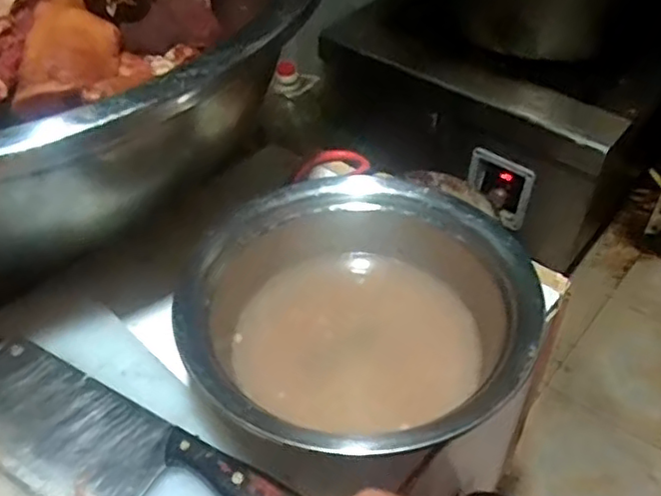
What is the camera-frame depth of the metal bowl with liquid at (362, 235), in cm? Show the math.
Opposite edges: (171, 315), (544, 315)
True size across the view ≈ 27.9 cm
Size in pixels = 544 − 171 = 373 px
Focal length ≈ 650 px
Distance = focal length × true size ÷ size in pixels = 650 × 27.9 ÷ 373 = 48.6 cm
